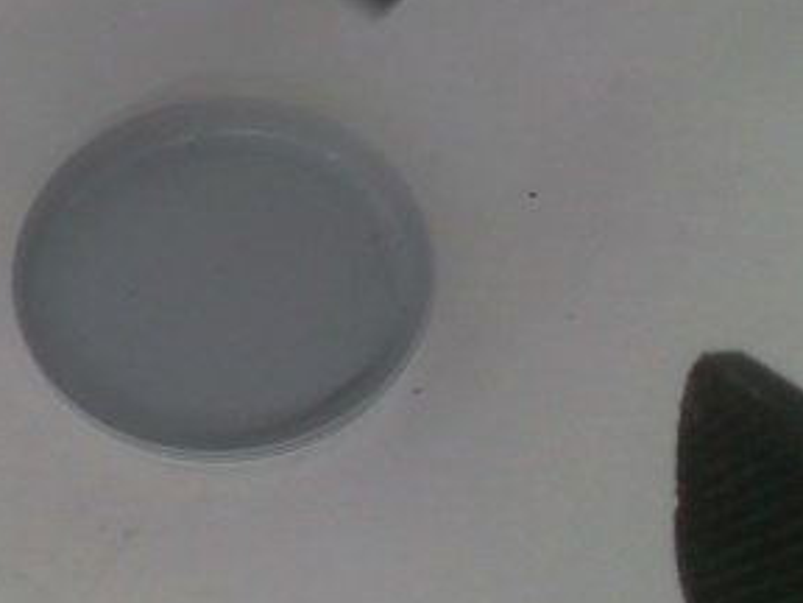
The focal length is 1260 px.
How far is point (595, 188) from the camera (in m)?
0.60
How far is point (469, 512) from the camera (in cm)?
50.4
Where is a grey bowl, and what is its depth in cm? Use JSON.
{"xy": [224, 249], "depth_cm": 58.2}
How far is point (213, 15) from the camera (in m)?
0.68
